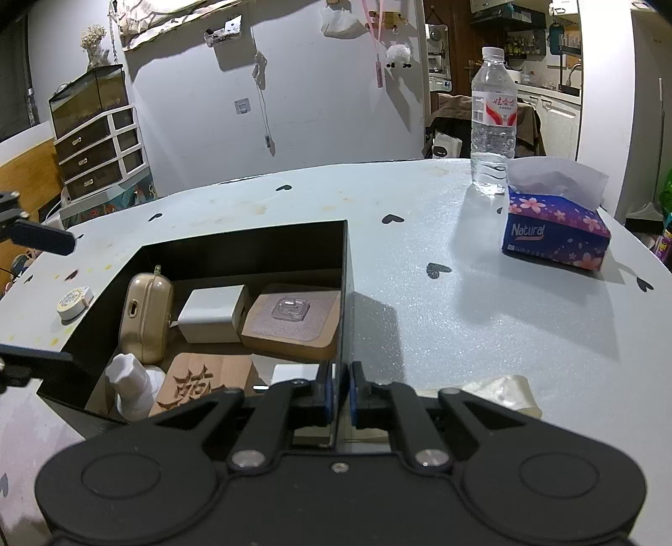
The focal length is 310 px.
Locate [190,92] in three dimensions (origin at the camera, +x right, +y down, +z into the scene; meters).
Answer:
(-0.575, -0.752, 0.899)

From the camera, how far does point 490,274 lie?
270mm

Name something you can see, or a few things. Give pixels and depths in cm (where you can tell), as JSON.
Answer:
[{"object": "thin black wall", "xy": [345, 294]}, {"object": "tabletop", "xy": [462, 303], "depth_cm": 24.5}]

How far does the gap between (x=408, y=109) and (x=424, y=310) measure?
101.3cm

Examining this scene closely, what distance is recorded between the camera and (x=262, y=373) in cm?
20.9

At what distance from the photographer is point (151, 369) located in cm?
20.2

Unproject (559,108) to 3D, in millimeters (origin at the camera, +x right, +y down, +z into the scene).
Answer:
(1344, -1137, 1335)

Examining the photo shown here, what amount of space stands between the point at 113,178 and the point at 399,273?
114.5 centimetres

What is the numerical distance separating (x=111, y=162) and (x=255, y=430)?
123.9 centimetres

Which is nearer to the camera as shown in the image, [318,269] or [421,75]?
[318,269]

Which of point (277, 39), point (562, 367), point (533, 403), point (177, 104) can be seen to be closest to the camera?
point (533, 403)

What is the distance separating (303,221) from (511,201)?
0.824ft

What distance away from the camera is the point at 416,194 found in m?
0.426

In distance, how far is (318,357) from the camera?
0.688 ft

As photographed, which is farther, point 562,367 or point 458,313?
point 458,313

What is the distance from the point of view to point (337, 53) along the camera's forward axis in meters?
0.846

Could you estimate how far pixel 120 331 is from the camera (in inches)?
7.68

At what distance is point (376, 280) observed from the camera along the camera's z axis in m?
0.281
